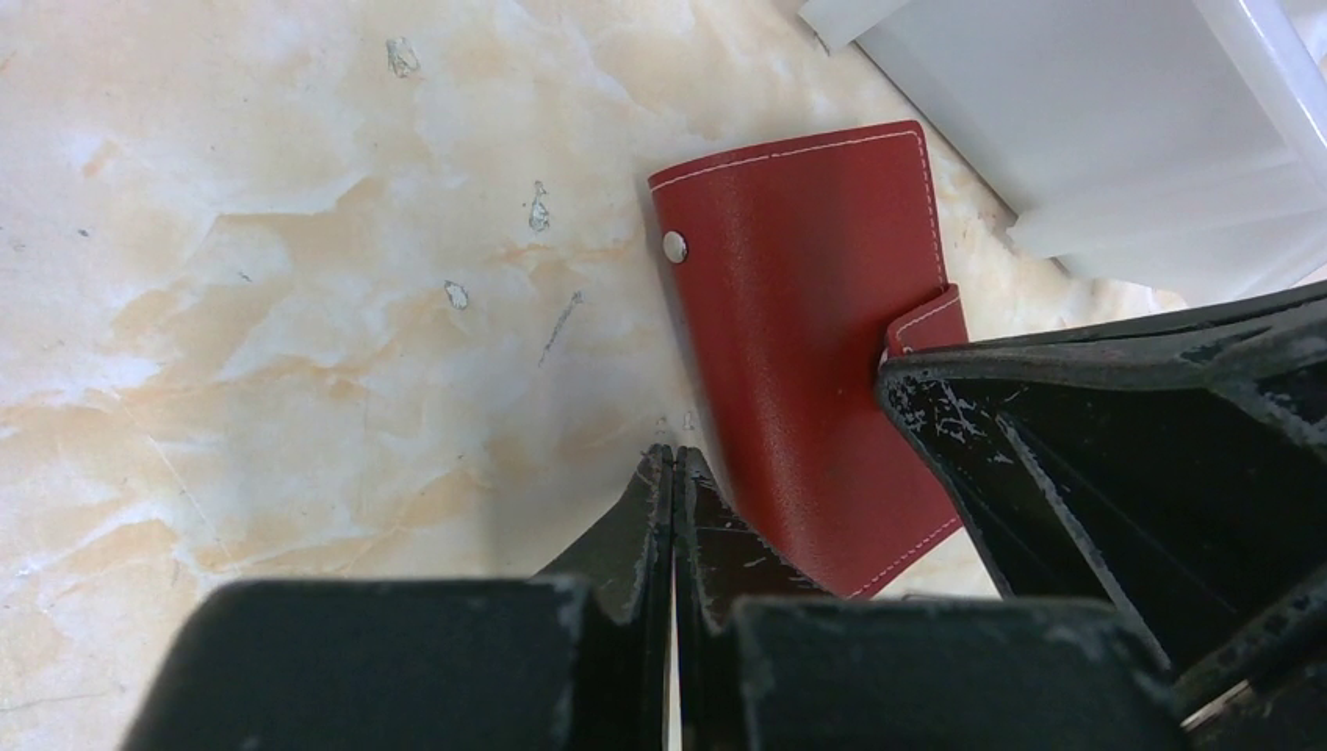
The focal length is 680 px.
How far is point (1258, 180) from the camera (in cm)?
14.6
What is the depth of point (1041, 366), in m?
0.11
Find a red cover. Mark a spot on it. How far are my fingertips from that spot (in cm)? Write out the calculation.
Where the fingertips would meet: pixel (674, 463), depth ~ 14.9 cm
Red cover: pixel (808, 274), depth ~ 15.0 cm
Forward = object depth - fingertip depth = 15.0 - 14.9 = 0.1 cm
Right of the fingertips ~ 3.0 cm
Down from the fingertips ~ -4.2 cm
Total distance = sqrt(forward**2 + right**2 + down**2) = sqrt(0.1**2 + 3.0**2 + (-4.2)**2) = 5.2 cm
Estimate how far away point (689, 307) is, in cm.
14.7
